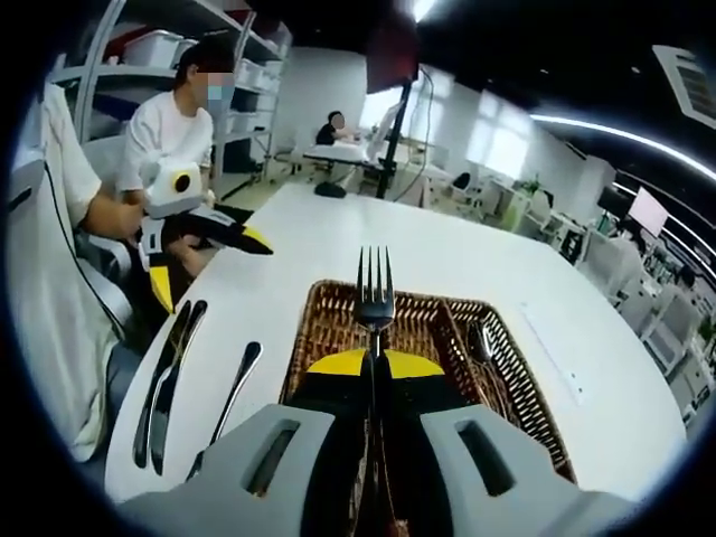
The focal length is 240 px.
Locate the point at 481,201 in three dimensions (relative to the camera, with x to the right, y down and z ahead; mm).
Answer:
(1946, -853, 3751)

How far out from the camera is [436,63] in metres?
2.94

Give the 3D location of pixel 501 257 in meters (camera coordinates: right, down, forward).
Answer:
(0.384, 0.021, 0.615)

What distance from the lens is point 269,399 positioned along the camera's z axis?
0.580 ft

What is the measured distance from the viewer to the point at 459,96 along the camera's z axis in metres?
3.19

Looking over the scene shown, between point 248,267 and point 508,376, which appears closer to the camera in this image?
point 508,376

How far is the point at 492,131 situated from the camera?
11.075 ft

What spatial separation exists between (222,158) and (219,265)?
213.1 centimetres

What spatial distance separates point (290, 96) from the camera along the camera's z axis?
9.855ft

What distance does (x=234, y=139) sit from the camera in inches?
76.68

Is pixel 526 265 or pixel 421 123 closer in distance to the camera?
pixel 526 265

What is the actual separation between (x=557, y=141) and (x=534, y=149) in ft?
2.23

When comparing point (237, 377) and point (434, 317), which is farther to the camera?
point (434, 317)

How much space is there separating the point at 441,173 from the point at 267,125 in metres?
2.52

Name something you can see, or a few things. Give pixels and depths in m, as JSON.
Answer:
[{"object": "fork", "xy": [375, 293], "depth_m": 0.136}, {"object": "spoon", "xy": [238, 386], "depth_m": 0.177}, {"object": "woven basket tray", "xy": [336, 305], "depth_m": 0.294}]

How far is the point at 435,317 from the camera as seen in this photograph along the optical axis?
0.31 meters

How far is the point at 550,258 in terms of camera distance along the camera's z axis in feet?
2.46

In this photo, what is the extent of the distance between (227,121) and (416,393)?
2.67 m
